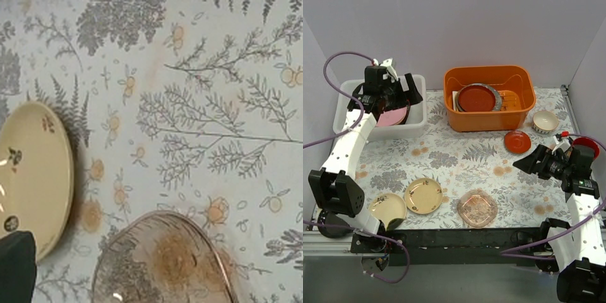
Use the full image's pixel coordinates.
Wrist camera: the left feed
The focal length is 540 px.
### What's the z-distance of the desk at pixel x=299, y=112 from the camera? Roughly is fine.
12 inches

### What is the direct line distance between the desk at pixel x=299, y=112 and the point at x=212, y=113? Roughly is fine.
3 inches

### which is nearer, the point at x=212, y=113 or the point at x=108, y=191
the point at x=212, y=113

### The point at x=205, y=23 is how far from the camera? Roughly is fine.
15 inches

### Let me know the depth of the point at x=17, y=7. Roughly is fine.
23 inches

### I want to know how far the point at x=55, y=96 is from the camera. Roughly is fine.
20 inches

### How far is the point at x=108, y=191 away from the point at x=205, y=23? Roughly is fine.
6 inches

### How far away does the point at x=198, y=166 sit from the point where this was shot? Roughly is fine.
14 inches

